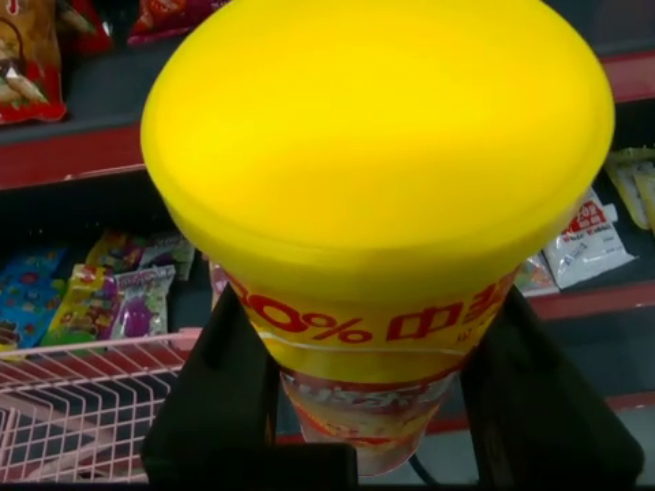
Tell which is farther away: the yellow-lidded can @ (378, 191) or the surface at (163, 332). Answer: The surface at (163, 332), I'd say.
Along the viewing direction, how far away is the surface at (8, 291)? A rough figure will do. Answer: 83cm, roughly.
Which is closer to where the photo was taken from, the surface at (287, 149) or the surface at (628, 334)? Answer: That's the surface at (287, 149).
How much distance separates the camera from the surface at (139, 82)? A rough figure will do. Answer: Approximately 47cm.
